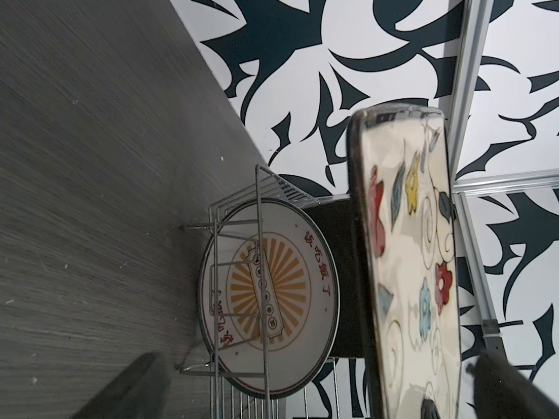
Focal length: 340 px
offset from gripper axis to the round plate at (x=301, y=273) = Left: 1.2 cm; down: 16.7 cm
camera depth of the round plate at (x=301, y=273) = 37.5 cm
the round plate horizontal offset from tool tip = Left: 1.2 cm
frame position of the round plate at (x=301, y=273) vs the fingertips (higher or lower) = Higher
